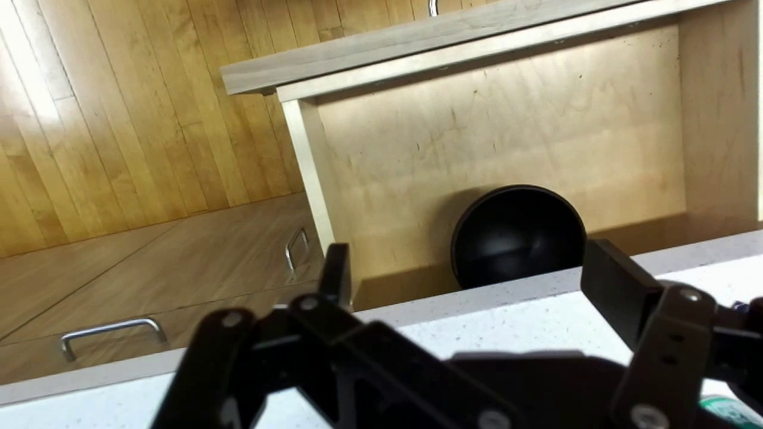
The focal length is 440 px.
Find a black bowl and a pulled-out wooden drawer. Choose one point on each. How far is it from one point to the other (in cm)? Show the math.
Black bowl: at (518, 232), depth: about 41.0 cm
Pulled-out wooden drawer: at (477, 143), depth: about 42.2 cm
Gap in the image plane: about 9.2 cm
Depth gap = 42.2 - 41.0 = 1.2 cm
Distance = sqrt(gap in the image plane^2 + depth gap^2) = sqrt(9.2^2 + 1.2^2) = 9.3 cm
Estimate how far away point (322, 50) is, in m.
0.301
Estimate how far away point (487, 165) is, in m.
0.427
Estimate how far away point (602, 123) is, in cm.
41.5
